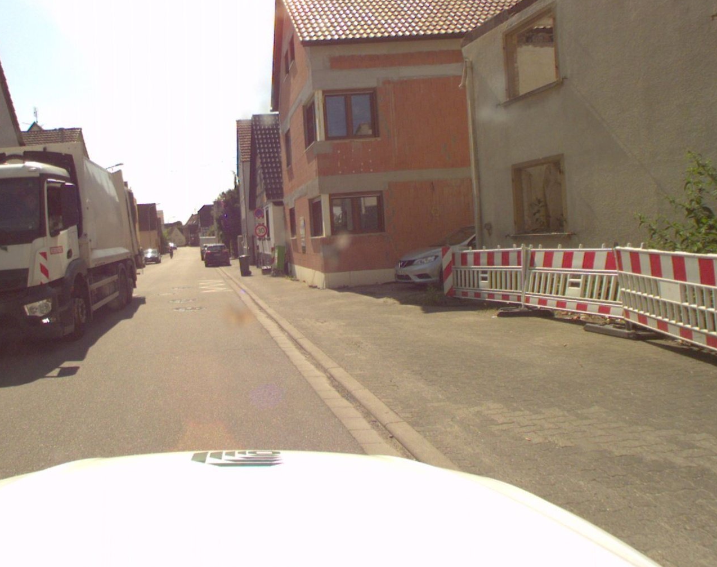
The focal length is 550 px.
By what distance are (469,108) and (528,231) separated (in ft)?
9.60

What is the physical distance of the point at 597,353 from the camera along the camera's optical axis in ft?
22.9

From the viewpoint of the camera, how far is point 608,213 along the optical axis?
950cm

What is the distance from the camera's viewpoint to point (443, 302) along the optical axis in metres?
11.6

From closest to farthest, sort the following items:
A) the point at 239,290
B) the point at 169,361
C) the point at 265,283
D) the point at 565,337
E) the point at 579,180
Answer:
the point at 169,361, the point at 565,337, the point at 579,180, the point at 239,290, the point at 265,283

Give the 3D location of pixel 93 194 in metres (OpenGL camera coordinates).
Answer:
(-5.41, 1.77, -10.14)

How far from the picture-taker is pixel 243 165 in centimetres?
3418

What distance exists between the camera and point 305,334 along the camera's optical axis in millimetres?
8948

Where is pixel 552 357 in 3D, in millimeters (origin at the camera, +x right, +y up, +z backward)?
(2046, -795, -6896)

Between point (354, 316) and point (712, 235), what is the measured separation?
209 inches

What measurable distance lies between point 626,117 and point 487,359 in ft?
14.8

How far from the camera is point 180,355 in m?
7.42

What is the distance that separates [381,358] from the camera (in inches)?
282

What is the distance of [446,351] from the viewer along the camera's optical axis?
24.1 ft

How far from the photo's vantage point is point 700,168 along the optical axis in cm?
679

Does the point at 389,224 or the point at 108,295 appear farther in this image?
the point at 389,224

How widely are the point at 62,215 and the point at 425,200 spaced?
10.6 m

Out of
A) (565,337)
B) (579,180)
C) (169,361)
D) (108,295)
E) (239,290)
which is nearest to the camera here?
(169,361)

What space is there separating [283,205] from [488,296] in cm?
1433

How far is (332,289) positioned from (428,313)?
17.9 ft

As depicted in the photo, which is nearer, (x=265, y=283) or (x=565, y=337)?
(x=565, y=337)

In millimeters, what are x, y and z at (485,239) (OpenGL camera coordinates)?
(2485, 958, -12411)

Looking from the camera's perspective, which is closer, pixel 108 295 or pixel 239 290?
pixel 108 295
